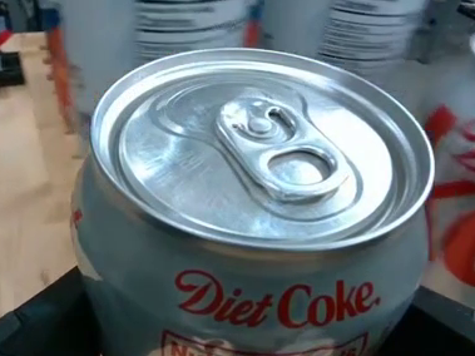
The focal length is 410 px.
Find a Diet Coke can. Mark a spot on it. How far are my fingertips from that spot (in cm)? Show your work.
Where the fingertips would meet: at (240, 281), depth ≈ 10.9 cm
Diet Coke can: at (256, 228), depth ≈ 6.0 cm
Forward = object depth − fingertip depth = 6.0 − 10.9 = -4.9 cm
Right of the fingertips ≈ -0.2 cm
Down from the fingertips ≈ -1.6 cm
Distance = √(forward² + right² + down²) = √((-4.9)² + (-0.2)² + (-1.6)²) = 5.2 cm
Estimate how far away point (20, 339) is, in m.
0.065
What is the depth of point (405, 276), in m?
0.068
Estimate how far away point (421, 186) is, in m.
0.065
